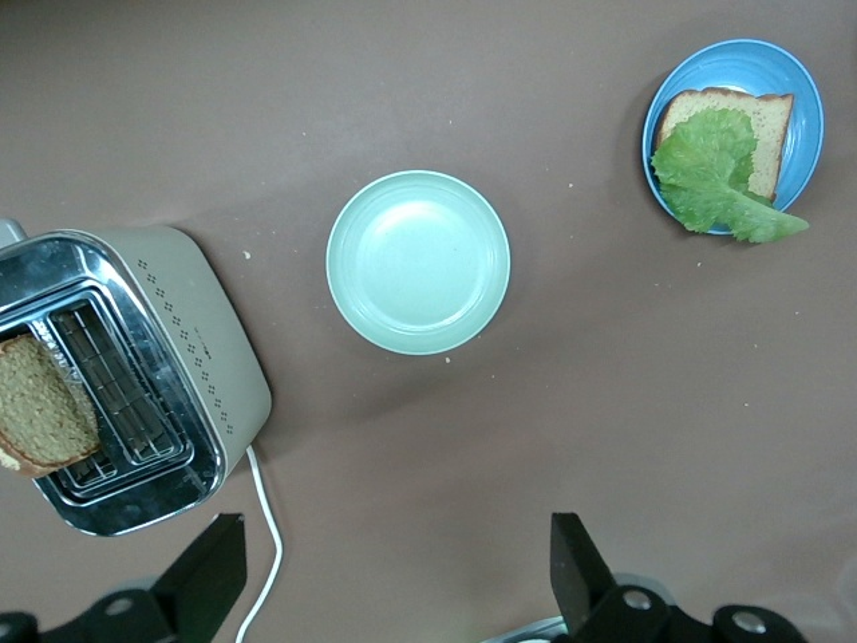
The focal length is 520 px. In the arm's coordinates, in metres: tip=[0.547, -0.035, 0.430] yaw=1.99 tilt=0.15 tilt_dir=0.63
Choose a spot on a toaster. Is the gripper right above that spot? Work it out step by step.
Toaster: pixel (129, 308)
Going straight down, the gripper lands at: (411, 291)
Gap right in the image ≈ -0.217 m
Gap up in the image ≈ 0.022 m (measured in the arm's xy plane; from this camera angle, the point appears below the landing spot)
Image right, in the arm's axes = (cos(yaw), sin(yaw)) = (cos(1.99), sin(1.99)) = (-0.407, 0.913)
Image up, in the arm's axes = (-sin(yaw), cos(yaw)) = (-0.913, -0.407)
Move = gap right × image right + gap up × image up = -0.217 × (-0.407, 0.913) + 0.022 × (-0.913, -0.407) = (0.068, -0.207) m
Target = tip + move = (0.547, -0.035) + (0.068, -0.207) = (0.615, -0.242) m
Distance to move = √(0.068² + (-0.207)²) = 0.218 m
Lined up (within 0.02 m)? 0.218 ≥ 0.02, so no
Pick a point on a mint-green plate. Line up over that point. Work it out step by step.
Mint-green plate: pixel (418, 247)
Going straight down, the gripper lands at: (411, 291)
Gap right in the image ≈ 0.009 m
Gap up in the image ≈ 0.050 m
Image right, in the arm's axes = (cos(yaw), sin(yaw)) = (cos(1.99), sin(1.99)) = (-0.407, 0.913)
Image up, in the arm's axes = (-sin(yaw), cos(yaw)) = (-0.913, -0.407)
Move = gap right × image right + gap up × image up = 0.009 × (-0.407, 0.913) + 0.050 × (-0.913, -0.407) = (-0.049, -0.012) m
Target = tip + move = (0.547, -0.035) + (-0.049, -0.012) = (0.498, -0.047) m
Distance to move = √((-0.049)² + (-0.012)²) = 0.050 m
Already lined up (within 0.02 m)? 0.050 ≥ 0.02, so no
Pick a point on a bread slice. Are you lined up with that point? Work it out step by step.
Bread slice: pixel (48, 427)
Going straight down, the gripper lands at: (411, 291)
Gap right in the image ≈ -0.282 m
Gap up in the image ≈ -0.067 m
Image right, in the arm's axes = (cos(yaw), sin(yaw)) = (cos(1.99), sin(1.99)) = (-0.407, 0.913)
Image up, in the arm's axes = (-sin(yaw), cos(yaw)) = (-0.913, -0.407)
Move = gap right × image right + gap up × image up = -0.282 × (-0.407, 0.913) + (-0.067) × (-0.913, -0.407) = (0.176, -0.230) m
Target = tip + move = (0.547, -0.035) + (0.176, -0.230) = (0.723, -0.265) m
Distance to move = √(0.176² + (-0.230)²) = 0.290 m
Lined up (within 0.02 m)? 0.290 ≥ 0.02, so no
